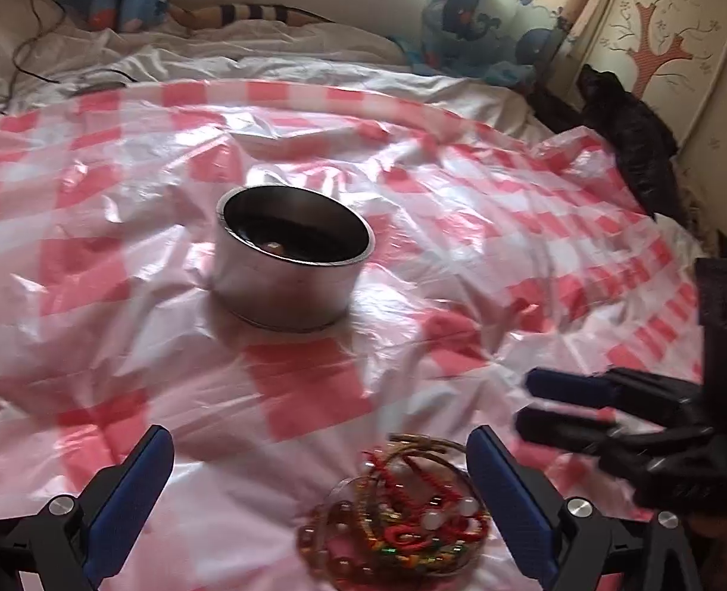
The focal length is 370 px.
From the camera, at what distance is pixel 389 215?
0.329m

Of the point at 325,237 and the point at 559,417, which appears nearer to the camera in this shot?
the point at 559,417

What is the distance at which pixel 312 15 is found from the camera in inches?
31.75

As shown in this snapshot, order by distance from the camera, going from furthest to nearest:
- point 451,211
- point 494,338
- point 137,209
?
point 451,211 > point 494,338 > point 137,209

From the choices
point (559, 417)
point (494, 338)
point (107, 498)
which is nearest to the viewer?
point (107, 498)

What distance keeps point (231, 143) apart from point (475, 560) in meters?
0.367

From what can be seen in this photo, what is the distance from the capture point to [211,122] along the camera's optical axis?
33.9cm

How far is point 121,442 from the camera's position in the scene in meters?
0.133

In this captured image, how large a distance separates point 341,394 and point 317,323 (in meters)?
0.050

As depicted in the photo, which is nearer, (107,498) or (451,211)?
(107,498)

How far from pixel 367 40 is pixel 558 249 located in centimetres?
78.4

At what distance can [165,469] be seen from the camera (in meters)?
0.091

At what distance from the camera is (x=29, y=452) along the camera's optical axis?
0.106 metres

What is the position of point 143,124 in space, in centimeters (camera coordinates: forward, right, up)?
(31.3, -22.8, 19.2)

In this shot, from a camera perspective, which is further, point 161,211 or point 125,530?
point 161,211

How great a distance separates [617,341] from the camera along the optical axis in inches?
13.39

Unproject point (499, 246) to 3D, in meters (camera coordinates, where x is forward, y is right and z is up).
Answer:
(0.338, 0.132, 0.049)

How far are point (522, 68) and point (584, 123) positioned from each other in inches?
13.51

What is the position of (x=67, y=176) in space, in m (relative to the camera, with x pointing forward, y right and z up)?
(0.216, -0.236, 0.105)

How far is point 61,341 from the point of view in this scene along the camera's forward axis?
0.140 meters

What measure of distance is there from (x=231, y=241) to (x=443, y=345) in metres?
0.149

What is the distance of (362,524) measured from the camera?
13.7 cm

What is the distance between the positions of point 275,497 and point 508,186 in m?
0.546
